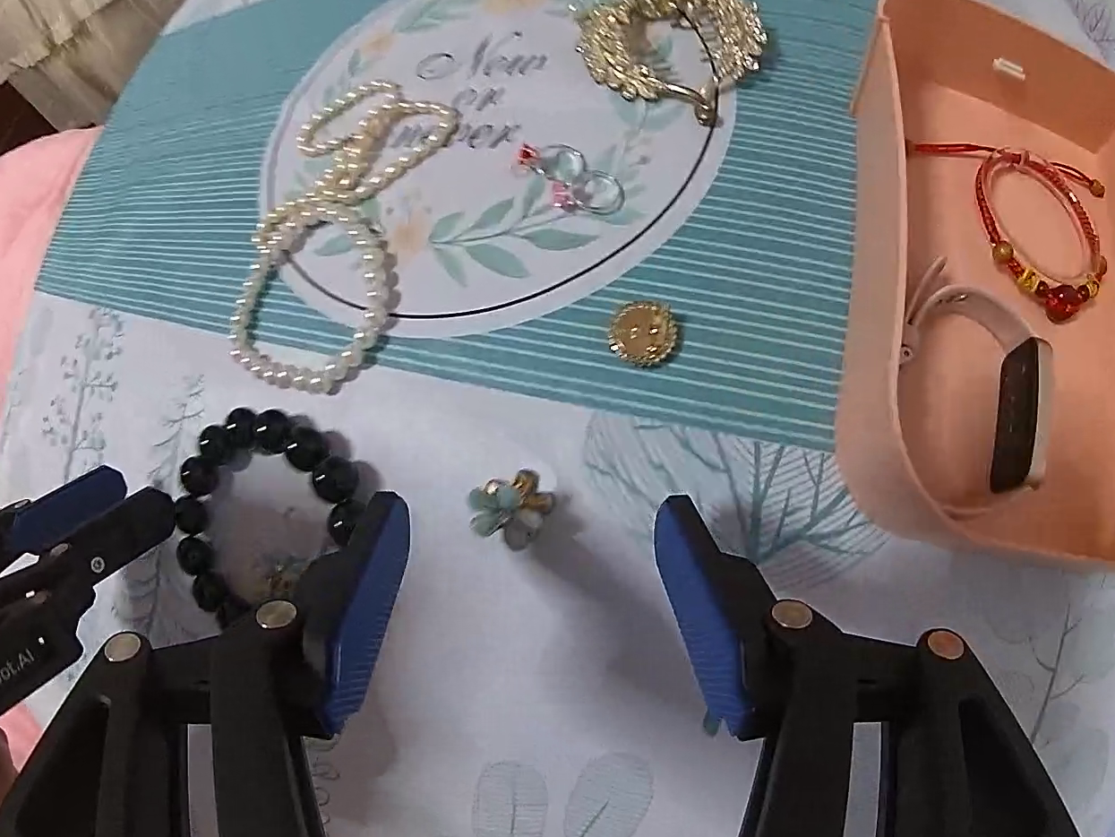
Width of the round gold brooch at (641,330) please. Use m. roughly 0.020 meters
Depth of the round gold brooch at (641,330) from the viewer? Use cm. The camera is 15.4 centimeters from the round gold brooch at (641,330).
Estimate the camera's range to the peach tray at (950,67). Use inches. The camera is 5.5 inches from the peach tray at (950,67).
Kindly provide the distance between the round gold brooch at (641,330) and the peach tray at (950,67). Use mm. The distance is about 168 millimeters.
